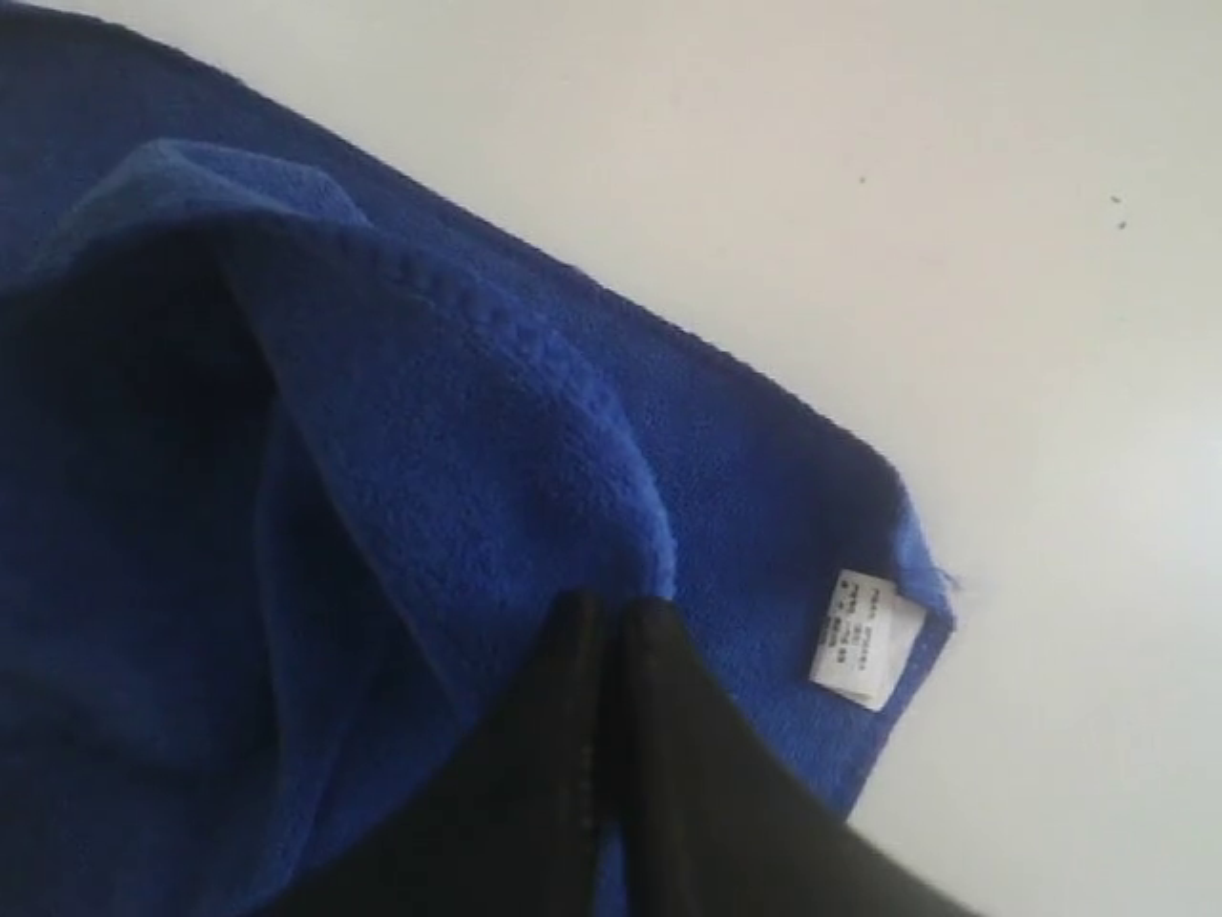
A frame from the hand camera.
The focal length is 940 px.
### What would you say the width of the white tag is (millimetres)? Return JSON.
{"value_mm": 20}

